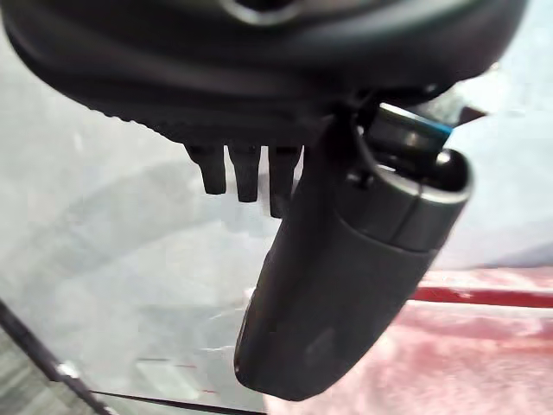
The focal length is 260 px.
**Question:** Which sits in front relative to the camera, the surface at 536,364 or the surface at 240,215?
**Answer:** It looks like the surface at 536,364 is nearer.

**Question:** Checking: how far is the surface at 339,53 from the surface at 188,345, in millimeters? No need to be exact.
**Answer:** roughly 370mm

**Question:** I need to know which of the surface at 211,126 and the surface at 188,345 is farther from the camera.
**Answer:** The surface at 188,345 is further.

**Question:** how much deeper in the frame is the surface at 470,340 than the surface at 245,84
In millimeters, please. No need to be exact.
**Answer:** The surface at 470,340 is farther by 112mm.

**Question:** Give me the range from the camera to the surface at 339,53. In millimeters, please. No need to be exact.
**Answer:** 40mm or so.

